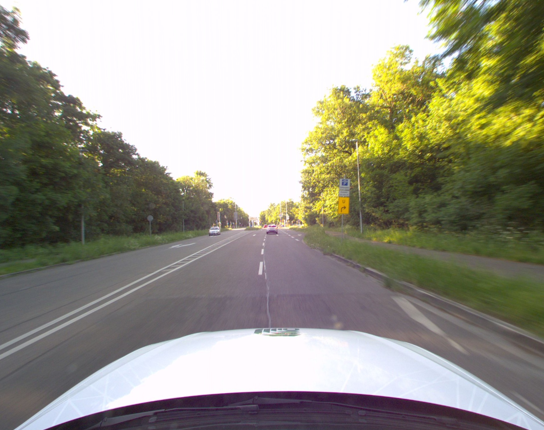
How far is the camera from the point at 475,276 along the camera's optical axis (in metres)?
5.07

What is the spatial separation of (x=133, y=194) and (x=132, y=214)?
5.32m

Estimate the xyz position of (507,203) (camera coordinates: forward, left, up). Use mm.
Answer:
(10317, -8821, 423)

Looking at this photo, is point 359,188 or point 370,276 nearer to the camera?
point 370,276

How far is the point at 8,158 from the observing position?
16.2 meters

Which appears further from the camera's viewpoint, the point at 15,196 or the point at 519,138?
the point at 15,196

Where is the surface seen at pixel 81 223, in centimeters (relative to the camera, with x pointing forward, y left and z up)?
(2387, 1636, -72)

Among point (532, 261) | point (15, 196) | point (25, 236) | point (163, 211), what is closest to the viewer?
point (532, 261)

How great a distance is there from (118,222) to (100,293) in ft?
106

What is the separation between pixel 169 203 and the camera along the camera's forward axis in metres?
45.4

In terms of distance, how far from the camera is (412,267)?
20.8ft

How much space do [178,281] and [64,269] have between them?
25.1 ft

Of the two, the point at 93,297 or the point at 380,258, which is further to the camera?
the point at 380,258

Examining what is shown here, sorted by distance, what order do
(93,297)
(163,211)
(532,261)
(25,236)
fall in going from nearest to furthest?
(93,297), (532,261), (25,236), (163,211)

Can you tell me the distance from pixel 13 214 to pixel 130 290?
55.0 feet

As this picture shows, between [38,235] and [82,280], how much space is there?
15.8 metres

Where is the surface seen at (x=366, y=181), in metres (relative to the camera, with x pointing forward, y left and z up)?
(26.78, -9.22, 3.17)

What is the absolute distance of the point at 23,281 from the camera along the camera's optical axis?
8.93 m

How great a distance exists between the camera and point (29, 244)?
63.5ft

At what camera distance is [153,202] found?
4242 centimetres

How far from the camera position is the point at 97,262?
1392 centimetres

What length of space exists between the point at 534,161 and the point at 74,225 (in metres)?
31.7

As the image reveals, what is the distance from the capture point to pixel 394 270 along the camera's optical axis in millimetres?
6520
